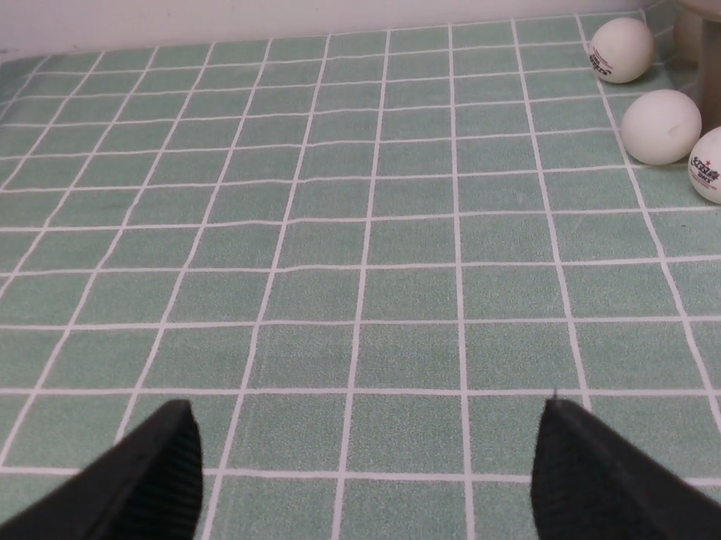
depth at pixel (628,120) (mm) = 377
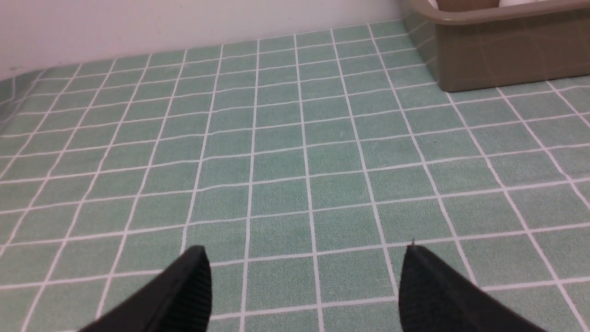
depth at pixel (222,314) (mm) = 266
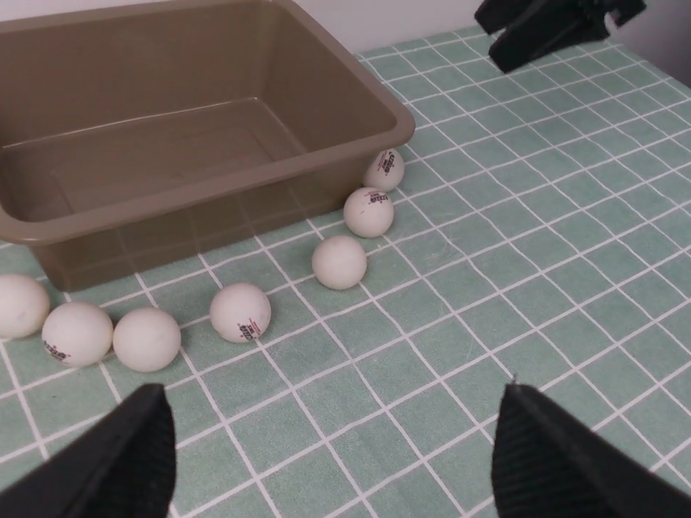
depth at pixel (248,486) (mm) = 370
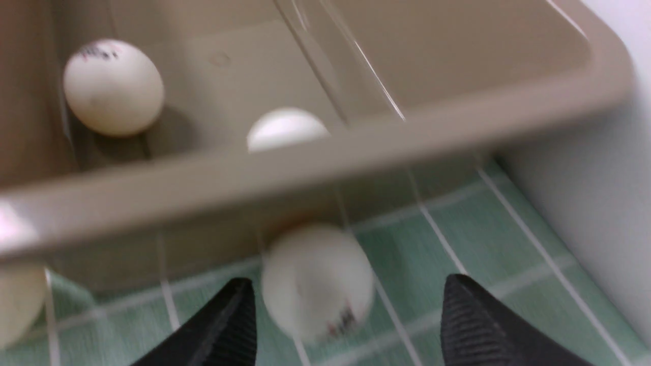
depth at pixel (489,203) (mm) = 288
